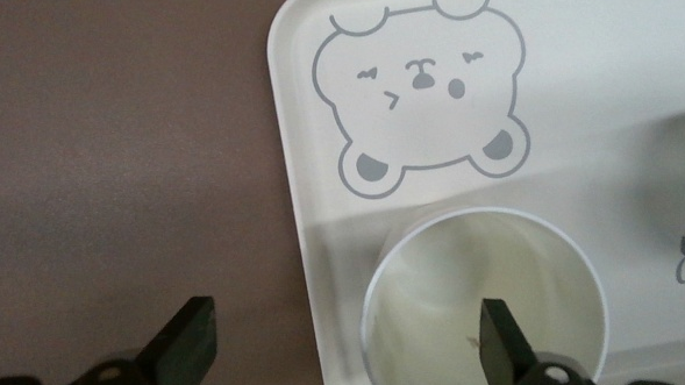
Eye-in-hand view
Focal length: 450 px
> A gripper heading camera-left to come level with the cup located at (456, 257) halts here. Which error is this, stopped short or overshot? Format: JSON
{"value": "overshot"}
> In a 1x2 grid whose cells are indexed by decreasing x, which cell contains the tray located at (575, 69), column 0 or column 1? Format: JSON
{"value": "column 0"}
